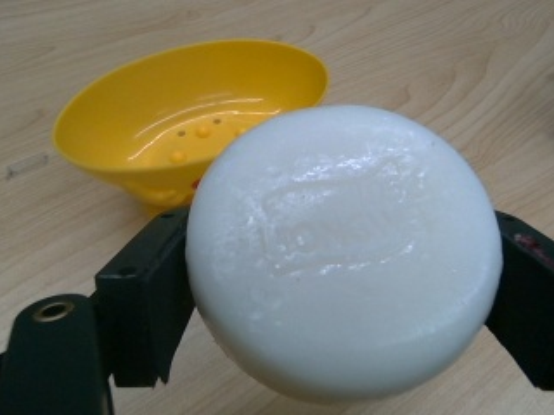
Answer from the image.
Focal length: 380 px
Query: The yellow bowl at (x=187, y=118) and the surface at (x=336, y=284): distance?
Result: Just about 158 millimeters.
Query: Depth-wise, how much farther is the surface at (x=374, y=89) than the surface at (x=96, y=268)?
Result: 87 millimeters farther.
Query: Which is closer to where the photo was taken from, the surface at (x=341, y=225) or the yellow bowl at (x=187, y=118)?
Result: The surface at (x=341, y=225).
